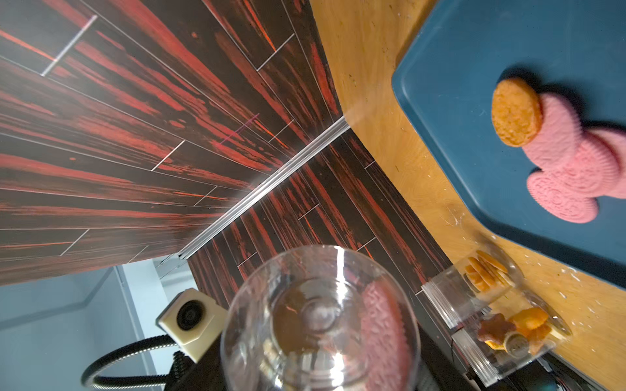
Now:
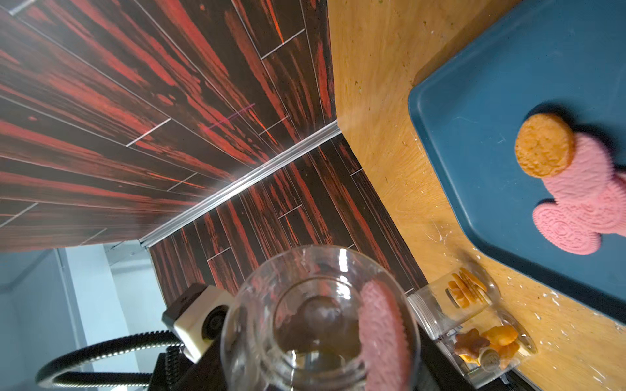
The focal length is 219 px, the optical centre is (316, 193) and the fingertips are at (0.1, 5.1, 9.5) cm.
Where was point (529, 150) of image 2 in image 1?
[504, 119]
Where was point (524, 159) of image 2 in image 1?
[501, 129]
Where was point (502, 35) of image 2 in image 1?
[455, 5]
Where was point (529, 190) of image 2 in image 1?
[519, 161]
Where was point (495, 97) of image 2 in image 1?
[464, 69]
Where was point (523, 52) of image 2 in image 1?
[477, 19]
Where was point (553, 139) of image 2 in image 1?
[520, 105]
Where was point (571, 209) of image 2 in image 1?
[557, 175]
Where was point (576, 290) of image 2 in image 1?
[588, 262]
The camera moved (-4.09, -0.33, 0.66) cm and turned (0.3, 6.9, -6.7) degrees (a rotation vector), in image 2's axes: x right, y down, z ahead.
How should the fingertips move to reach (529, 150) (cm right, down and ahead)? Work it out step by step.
Same point in image 1: (504, 119)
Lens distortion: small
With the camera's turn undone = (504, 119) rotated by (-0.3, -6.9, 6.7) degrees = (468, 146)
Shift in x = 468 - 529 = -61 px
Pixels from centre = 468 - 316 = 152 px
Depth = (focal length * move right - pixels from centre * move ahead) / shift = (219 * (-4.09) - 152 * 0.66) / (-61) = (-895.71 - 100.32) / (-61) = -996.03 / (-61) = 16.3 cm
Right of the camera ≈ 15.9 cm
Down from the camera ≈ -3.0 cm
From the fingertips = (right, down, depth) - fingertips = (15.9, -3.0, 16.3) - (0.1, 5.1, 9.5) = (15.8, -8.1, 6.8) cm
Between the fingers? no
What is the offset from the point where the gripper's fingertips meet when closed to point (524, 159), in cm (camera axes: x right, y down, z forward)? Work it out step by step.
Same point in image 1: (501, 129)
Lens distortion: small
With the camera's turn undone = (501, 129) rotated by (-0.3, -6.9, 6.7) degrees = (465, 154)
Shift in x = 465 - 524 = -59 px
Pixels from centre = 465 - 316 = 149 px
Depth = (focal length * move right - pixels from centre * move ahead) / shift = (219 * (-4.09) - 149 * 0.66) / (-59) = (-895.71 - 98.34) / (-59) = -994.05 / (-59) = 16.8 cm
Right of the camera = (x - centre x) * depth / focal length = (524 - 316) * 16.8 / 219 = 16.0 cm
Down from the camera = (y - centre y) * depth / focal length = (159 - 193) * 16.8 / 219 = -2.6 cm
From the fingertips = (right, down, depth) - fingertips = (16.0, -2.6, 16.8) - (0.1, 5.1, 9.5) = (15.9, -7.7, 7.3) cm
Between the fingers? no
